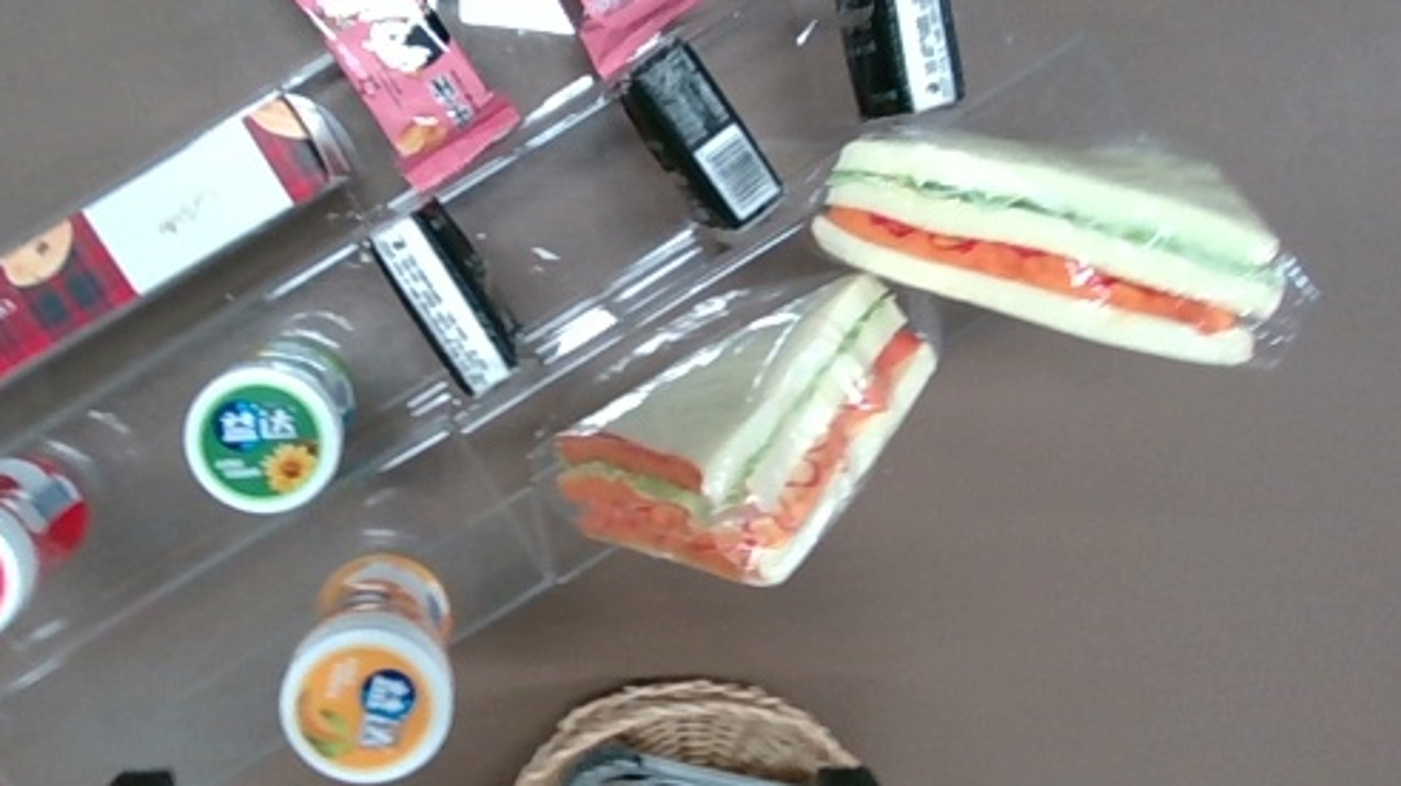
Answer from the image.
Judged by actual dimensions rather than image size, the smaller of the sandwich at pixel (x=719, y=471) and the small dark packet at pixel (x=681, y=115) is the small dark packet.
The sandwich at pixel (x=719, y=471) is offset from the small dark packet at pixel (x=681, y=115), in the camera's directions, by 0 centimeters to the right, 13 centimeters down and 9 centimeters back.
